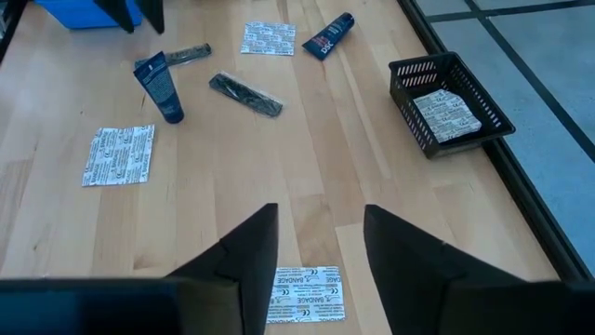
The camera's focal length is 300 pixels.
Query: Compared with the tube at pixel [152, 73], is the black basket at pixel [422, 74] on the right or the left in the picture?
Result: Right.
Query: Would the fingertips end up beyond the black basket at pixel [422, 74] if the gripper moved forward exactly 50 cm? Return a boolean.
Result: True
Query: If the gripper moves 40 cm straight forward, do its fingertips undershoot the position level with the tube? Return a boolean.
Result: False
